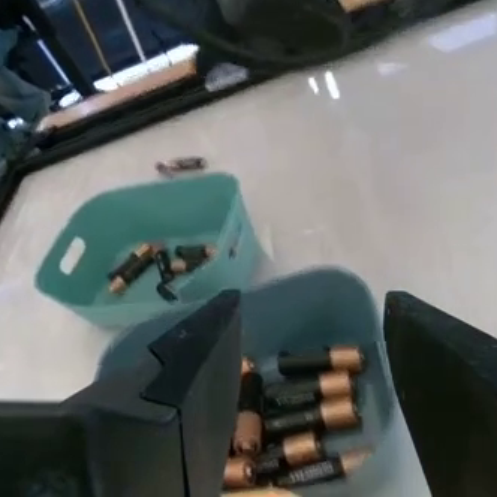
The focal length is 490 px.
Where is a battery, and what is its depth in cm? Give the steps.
Pixel: (289, 394)
Opposite edges: (265, 399), (352, 382)
Size in the image = sqrt((352 - 265)**2 + (399 - 382)**2) = 89 px
Physical size ~ 4.9 cm
Distance from the camera = focal length * physical size / size in the image = 490 * 4.9 / 89 = 27.0 cm
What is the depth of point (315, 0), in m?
0.196
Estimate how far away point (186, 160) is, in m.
0.497
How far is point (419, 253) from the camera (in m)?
0.316
